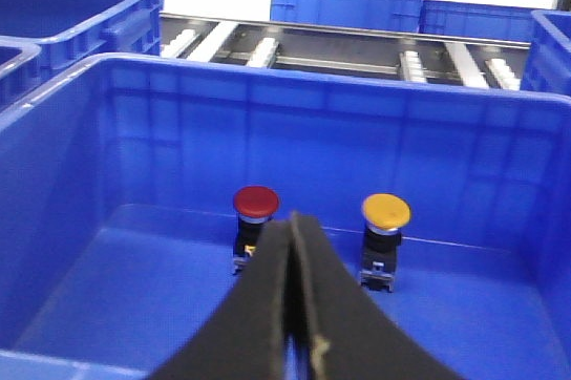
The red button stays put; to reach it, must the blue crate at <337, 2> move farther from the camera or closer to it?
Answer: Closer.
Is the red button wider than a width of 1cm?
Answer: Yes.
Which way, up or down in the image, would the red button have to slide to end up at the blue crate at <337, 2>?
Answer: Up.
